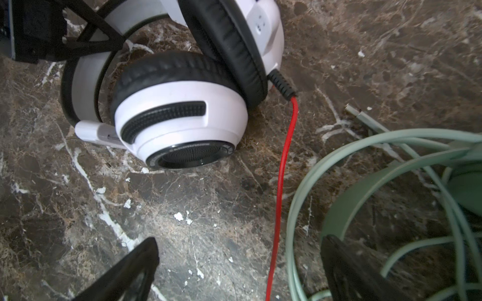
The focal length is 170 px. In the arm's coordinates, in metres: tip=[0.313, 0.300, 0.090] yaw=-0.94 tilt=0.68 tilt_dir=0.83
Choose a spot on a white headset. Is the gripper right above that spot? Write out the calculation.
White headset: pixel (182, 117)
Where the gripper would land: (251, 218)
Offset right in the image ≈ -0.035 m
Offset up in the image ≈ 0.070 m
Image right, in the arm's axes = (cos(yaw), sin(yaw)) = (cos(-0.94), sin(-0.94)) = (0.590, -0.808)
Image up, in the arm's axes = (-sin(yaw), cos(yaw)) = (0.808, 0.590)
Move = offset right × image right + offset up × image up = -0.035 × (0.590, -0.808) + 0.070 × (0.808, 0.590) = (0.036, 0.070) m
New position = tip + move = (0.313, 0.300) + (0.036, 0.070) = (0.349, 0.370) m
Length of the move = √(0.036² + 0.070²) = 0.079 m
Lined up (within 0.02 m)? 0.079 ≥ 0.02, so no
